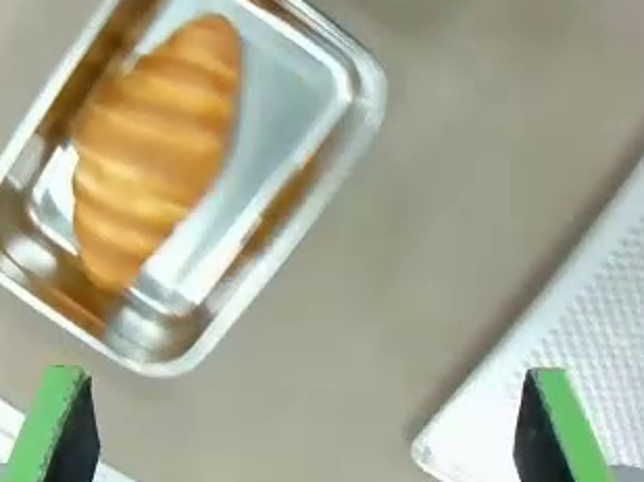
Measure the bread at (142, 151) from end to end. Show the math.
Actual span ≈ 13.1 cm
Edge pixels: (79, 247), (229, 21)
Apparent span = sqrt((229 - 79)^2 + (247 - 21)^2) = 271 px
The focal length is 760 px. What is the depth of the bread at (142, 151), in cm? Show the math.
Distance = focal length * actual span / apparent span = 760 * 13.1 / 271 = 36.7 cm
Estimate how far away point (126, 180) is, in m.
0.336
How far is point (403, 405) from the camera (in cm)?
41.5
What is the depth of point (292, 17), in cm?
35.4
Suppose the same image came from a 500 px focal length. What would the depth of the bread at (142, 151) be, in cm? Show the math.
Distance = focal length * actual span / apparent span = 500 * 13.1 / 271 = 24.2 cm
